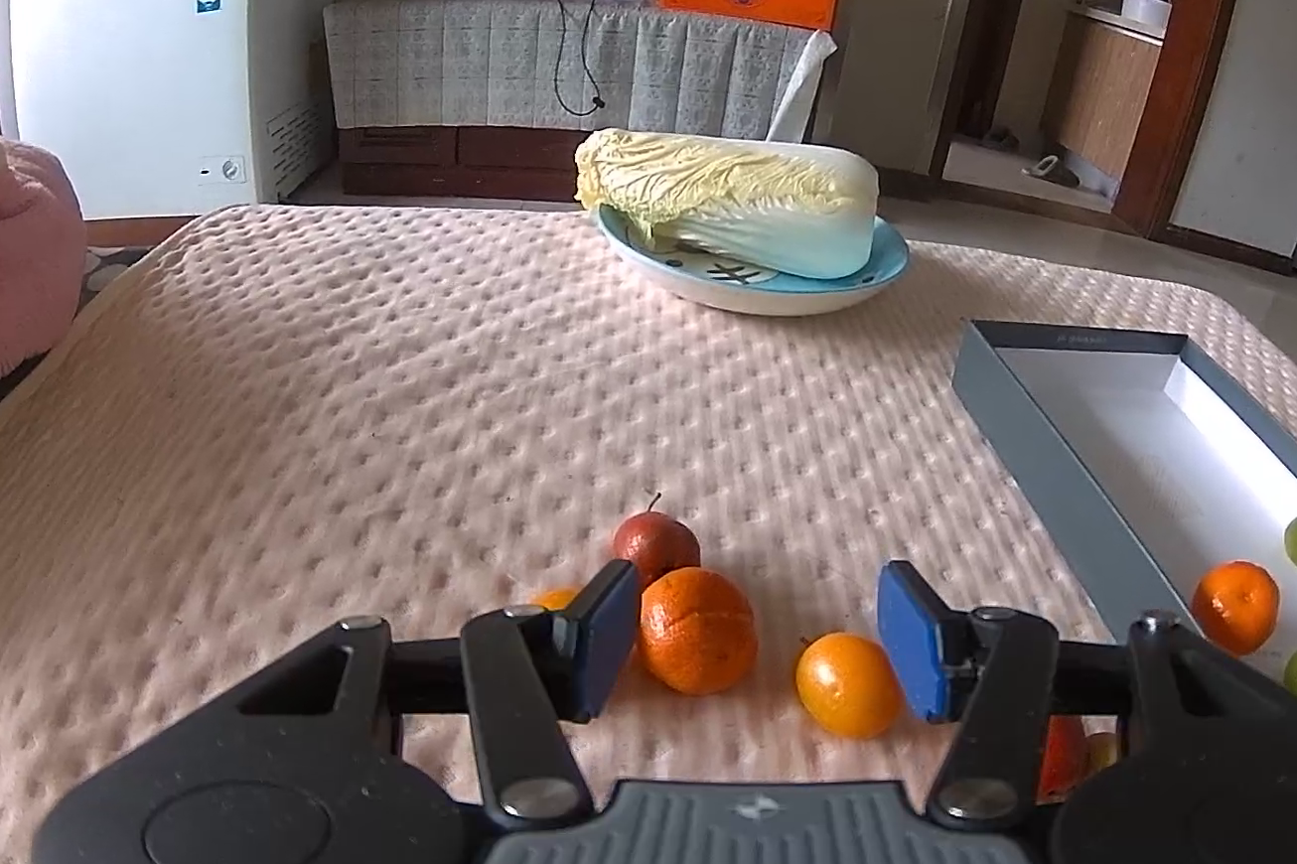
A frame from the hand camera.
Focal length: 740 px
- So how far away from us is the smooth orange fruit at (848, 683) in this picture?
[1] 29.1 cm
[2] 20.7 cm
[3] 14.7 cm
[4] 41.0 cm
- 2
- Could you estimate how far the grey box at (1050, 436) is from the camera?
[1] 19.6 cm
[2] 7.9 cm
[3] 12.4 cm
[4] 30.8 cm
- 4
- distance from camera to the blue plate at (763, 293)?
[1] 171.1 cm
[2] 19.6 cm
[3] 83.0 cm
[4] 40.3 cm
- 4
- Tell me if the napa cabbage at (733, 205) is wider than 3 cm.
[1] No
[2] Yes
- 2
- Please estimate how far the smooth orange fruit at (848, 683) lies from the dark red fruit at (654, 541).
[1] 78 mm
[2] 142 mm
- 1
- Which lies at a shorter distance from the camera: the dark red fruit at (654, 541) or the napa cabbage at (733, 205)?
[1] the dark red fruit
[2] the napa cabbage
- 1
